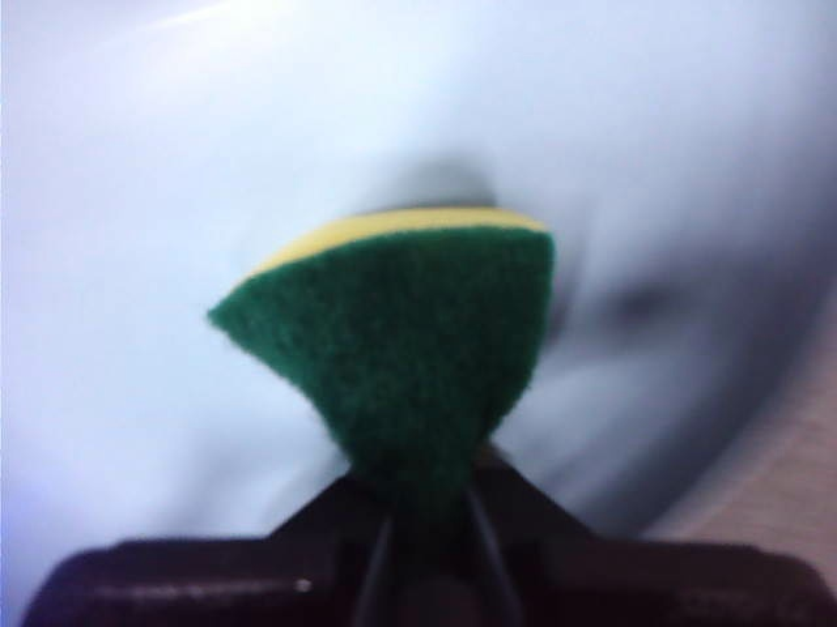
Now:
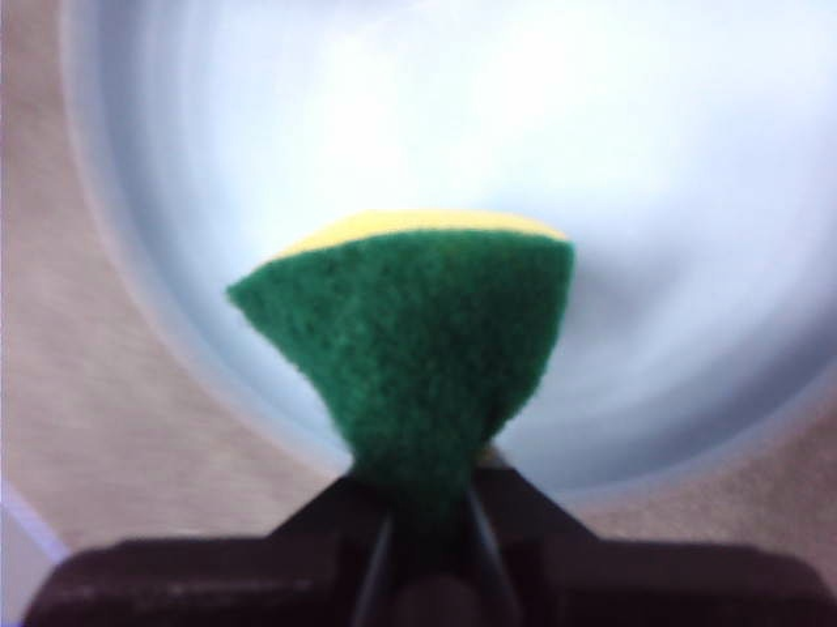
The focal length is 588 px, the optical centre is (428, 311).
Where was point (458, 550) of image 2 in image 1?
on the gripper
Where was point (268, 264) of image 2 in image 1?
moved
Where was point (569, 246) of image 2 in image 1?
moved
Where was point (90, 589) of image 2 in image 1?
on the gripper
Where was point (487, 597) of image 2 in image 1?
on the gripper
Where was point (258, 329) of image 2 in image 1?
moved
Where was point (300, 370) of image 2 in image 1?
moved
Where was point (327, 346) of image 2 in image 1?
moved
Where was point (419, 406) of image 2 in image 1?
moved
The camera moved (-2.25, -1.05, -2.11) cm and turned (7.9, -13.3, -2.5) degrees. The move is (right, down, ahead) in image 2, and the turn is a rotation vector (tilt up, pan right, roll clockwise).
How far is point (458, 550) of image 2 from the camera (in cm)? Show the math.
In image 1: it moves with the camera, so can't triangulate
Depth by eye ~ 9.4 cm
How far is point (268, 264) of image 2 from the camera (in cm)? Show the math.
In image 1: it moved, so can't triangulate
Depth by eye ~ 10.1 cm
